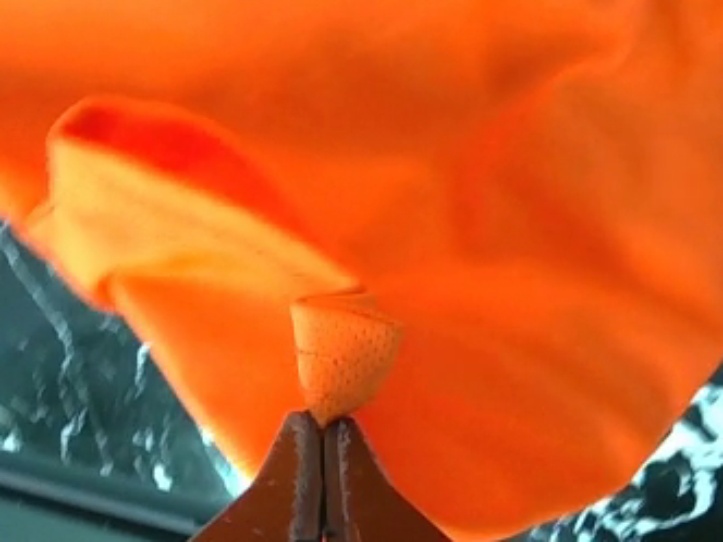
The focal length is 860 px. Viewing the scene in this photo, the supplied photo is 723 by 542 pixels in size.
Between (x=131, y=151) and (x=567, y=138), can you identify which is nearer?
(x=131, y=151)

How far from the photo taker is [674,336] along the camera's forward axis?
0.229 m

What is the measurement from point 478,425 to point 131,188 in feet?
0.334

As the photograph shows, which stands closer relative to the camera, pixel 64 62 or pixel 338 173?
pixel 338 173

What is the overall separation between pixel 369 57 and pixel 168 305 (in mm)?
104

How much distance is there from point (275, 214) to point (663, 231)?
0.345 ft

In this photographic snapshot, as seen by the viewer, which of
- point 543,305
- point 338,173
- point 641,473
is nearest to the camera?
point 543,305

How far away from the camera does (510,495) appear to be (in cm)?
20.2

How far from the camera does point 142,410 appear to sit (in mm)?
391

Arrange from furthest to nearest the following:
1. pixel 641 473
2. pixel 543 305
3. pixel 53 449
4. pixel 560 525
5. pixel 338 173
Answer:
pixel 53 449
pixel 560 525
pixel 641 473
pixel 338 173
pixel 543 305

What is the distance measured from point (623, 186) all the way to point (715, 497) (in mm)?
126

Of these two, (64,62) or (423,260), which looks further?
(64,62)

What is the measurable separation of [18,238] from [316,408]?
27.2 cm

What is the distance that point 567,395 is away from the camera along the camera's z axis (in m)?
0.219

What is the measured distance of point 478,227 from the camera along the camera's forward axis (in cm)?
24.2

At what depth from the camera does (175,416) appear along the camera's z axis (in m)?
0.383

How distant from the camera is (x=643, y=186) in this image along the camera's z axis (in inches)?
9.07

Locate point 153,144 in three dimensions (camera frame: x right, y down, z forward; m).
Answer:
(-0.054, -0.032, 0.220)

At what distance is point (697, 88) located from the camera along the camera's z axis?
0.739 feet

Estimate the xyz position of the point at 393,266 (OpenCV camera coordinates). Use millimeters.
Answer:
(9, -1, 242)

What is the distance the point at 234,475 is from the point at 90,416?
81mm

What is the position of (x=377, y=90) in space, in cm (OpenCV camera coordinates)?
(0.5, -5.4, 26.1)

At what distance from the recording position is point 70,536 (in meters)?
0.464
